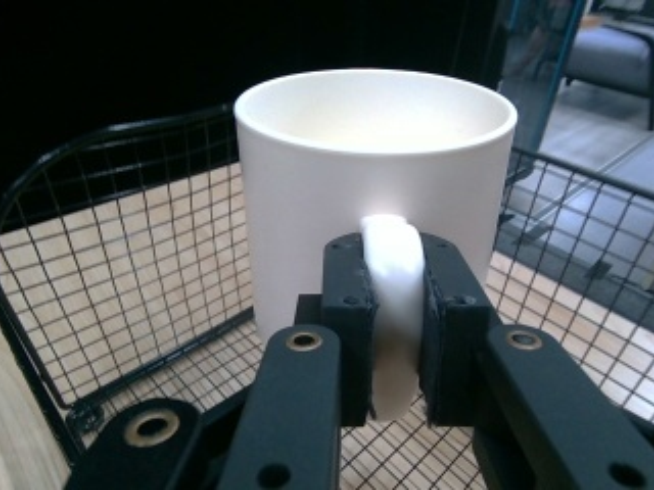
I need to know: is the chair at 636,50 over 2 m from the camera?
Yes

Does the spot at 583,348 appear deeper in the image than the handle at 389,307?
Yes

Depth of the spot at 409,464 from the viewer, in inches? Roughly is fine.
10 in

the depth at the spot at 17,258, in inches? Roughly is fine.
15 in

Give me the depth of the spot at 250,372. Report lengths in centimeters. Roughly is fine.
29 cm

